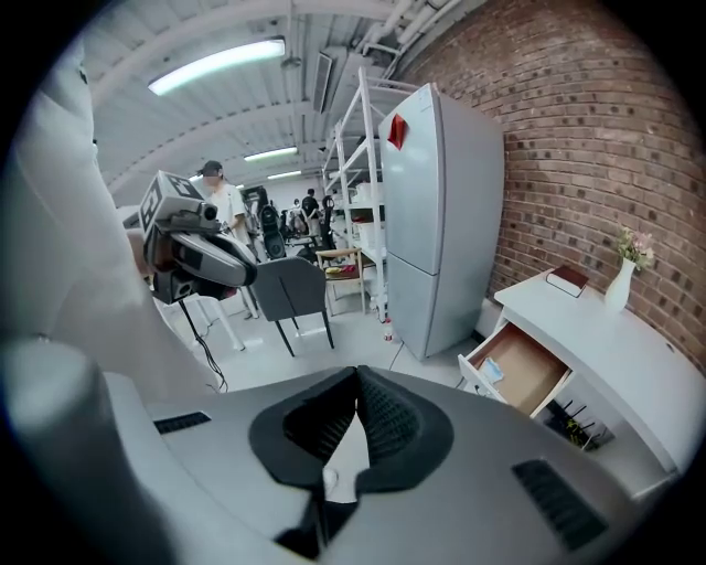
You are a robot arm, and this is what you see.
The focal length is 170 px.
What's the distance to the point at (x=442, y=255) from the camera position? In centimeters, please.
About 81.9 cm.
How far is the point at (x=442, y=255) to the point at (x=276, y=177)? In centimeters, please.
About 595.3 cm.
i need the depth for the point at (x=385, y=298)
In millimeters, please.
About 1612 mm.
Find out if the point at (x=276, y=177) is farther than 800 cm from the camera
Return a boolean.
False
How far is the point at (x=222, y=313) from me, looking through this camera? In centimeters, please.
About 128.2 cm.
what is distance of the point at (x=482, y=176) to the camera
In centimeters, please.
About 70.6 cm.
